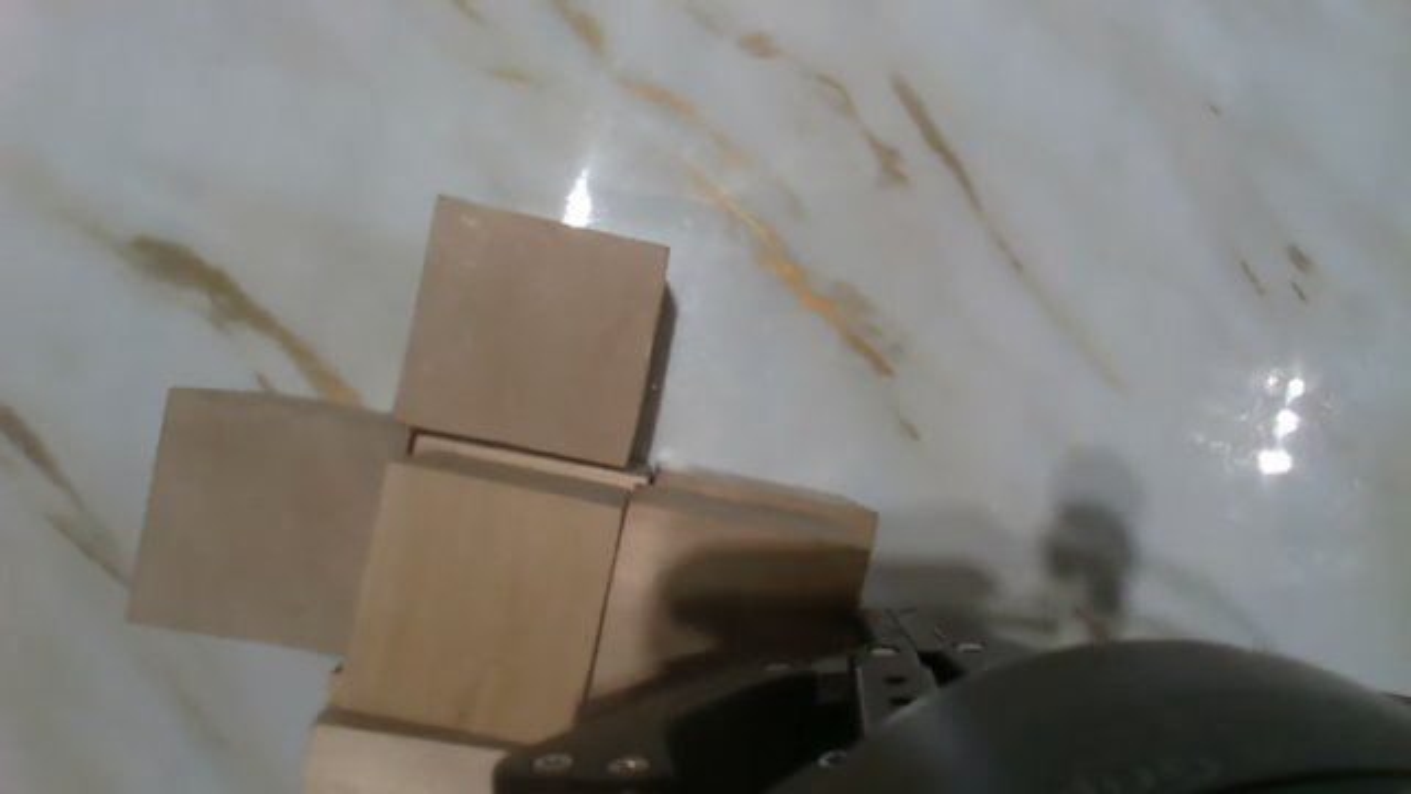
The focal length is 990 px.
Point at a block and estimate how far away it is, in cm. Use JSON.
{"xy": [525, 362], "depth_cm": 24.6}
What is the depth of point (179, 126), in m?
0.300
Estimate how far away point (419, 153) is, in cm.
30.4
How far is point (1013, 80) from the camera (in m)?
0.316
